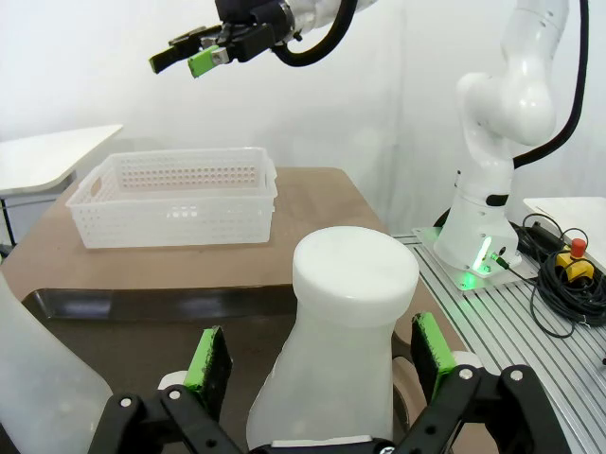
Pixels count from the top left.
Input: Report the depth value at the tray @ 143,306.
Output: roughly 31.4 centimetres
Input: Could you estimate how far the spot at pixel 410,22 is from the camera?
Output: roughly 103.9 centimetres
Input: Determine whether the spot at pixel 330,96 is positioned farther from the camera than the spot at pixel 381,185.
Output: nope
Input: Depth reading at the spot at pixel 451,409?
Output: roughly 8.0 centimetres
